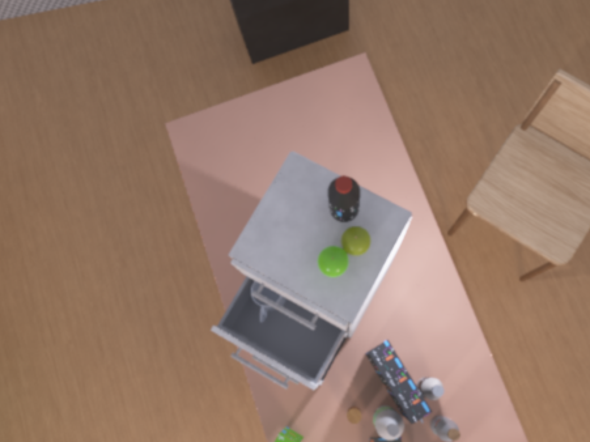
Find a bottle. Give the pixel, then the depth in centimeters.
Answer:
[387,423], 137.1 centimeters

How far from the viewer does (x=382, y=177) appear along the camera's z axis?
180.4 centimetres

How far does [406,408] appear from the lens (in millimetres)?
1363

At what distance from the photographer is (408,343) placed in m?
1.66

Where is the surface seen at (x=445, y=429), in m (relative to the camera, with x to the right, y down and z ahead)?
(0.403, 0.559, 1.418)

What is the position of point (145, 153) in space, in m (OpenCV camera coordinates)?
(-0.732, -0.327, 2.757)

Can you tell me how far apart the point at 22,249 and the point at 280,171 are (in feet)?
6.50

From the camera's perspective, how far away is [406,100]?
2.70 metres

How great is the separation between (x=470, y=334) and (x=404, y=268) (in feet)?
0.93

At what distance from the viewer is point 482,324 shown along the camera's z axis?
238.9cm

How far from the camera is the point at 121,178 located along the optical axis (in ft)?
8.97

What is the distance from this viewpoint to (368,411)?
1618 millimetres

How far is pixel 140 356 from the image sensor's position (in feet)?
8.20
